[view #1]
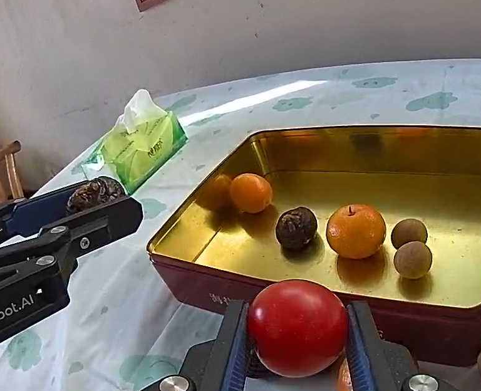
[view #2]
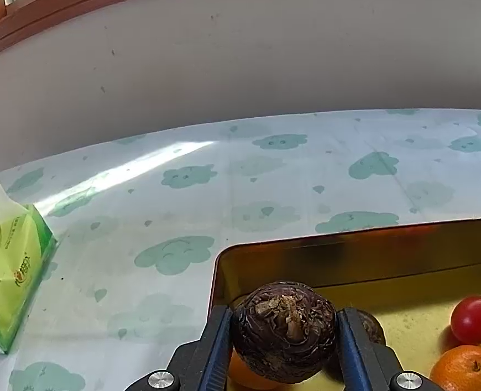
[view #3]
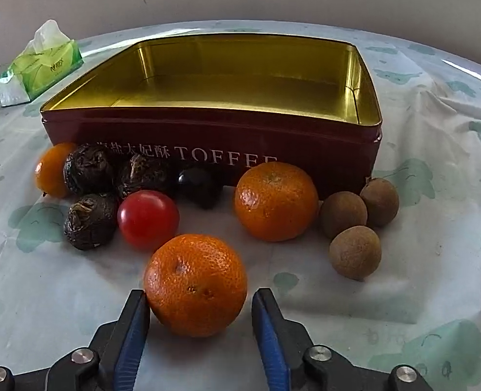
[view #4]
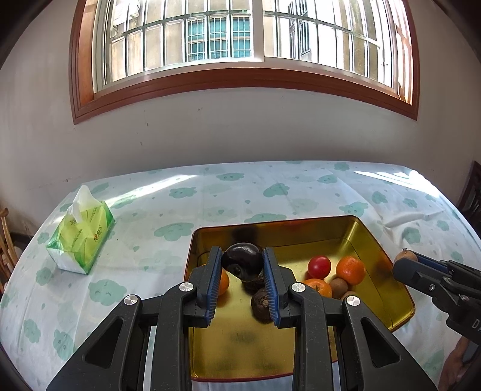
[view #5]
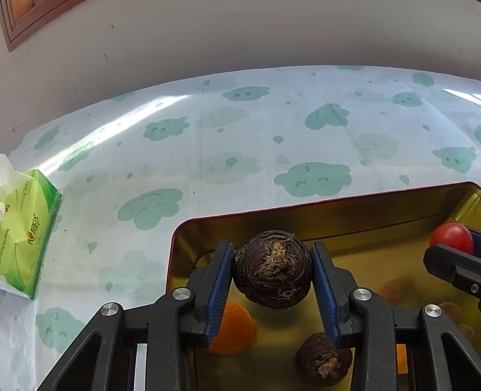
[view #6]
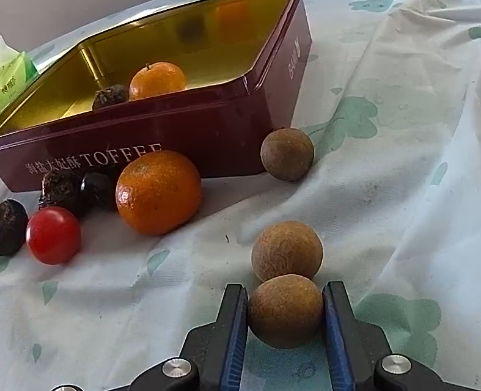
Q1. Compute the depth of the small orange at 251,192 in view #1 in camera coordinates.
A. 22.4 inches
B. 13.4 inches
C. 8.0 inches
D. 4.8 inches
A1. B

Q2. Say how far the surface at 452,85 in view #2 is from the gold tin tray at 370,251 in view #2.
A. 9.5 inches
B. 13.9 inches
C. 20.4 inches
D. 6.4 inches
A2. C

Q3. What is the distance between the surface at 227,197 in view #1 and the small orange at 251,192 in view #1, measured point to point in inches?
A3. 1.2 inches.

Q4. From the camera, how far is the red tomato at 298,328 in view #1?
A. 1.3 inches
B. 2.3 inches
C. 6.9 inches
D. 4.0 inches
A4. D

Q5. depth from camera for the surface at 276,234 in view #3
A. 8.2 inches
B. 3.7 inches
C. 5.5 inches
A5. C

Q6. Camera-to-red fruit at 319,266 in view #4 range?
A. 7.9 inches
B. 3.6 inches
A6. A

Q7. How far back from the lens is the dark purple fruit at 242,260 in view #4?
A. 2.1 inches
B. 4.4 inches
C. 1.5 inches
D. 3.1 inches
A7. B

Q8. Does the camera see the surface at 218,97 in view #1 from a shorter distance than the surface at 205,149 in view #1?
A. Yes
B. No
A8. B

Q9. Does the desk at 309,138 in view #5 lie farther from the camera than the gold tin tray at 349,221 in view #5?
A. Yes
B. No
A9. A

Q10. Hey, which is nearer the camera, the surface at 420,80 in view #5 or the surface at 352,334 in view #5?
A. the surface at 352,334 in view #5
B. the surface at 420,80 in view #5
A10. A

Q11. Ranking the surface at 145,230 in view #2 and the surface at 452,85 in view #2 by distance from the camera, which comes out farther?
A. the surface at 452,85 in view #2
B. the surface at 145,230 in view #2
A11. A

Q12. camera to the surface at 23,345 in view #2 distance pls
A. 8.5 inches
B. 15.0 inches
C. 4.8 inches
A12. A

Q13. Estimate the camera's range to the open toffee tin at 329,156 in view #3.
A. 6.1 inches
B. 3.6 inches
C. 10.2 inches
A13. A

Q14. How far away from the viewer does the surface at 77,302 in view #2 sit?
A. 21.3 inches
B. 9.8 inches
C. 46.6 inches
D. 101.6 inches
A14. B

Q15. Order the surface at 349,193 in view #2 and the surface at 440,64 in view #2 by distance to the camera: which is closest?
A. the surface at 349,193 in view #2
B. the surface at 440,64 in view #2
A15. A

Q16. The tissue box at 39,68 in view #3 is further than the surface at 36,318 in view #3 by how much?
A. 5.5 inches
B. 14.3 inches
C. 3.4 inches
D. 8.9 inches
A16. D

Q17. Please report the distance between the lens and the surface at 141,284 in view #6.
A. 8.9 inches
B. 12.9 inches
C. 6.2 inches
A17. C

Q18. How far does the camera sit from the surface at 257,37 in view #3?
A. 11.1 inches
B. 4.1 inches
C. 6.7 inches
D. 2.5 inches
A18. A

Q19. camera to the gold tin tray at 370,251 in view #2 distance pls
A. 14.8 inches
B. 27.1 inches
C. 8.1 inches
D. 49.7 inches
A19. C

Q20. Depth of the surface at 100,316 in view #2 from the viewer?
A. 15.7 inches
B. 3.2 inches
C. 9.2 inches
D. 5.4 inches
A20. C

